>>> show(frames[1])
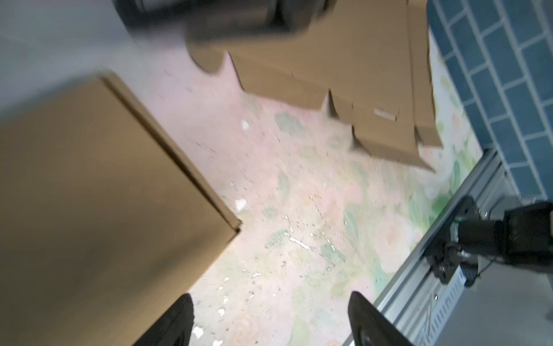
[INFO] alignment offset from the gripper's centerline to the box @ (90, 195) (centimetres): left by 12.4 and up by 2.3
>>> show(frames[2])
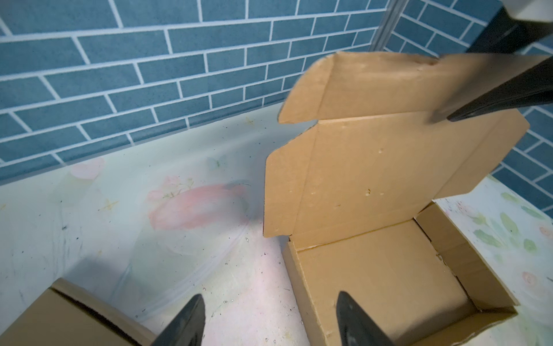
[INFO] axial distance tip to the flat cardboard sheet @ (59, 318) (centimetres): 6.4
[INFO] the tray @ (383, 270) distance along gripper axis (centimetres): 16.7
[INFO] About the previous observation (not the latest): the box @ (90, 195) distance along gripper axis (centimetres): 6.0
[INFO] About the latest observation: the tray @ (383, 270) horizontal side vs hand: right
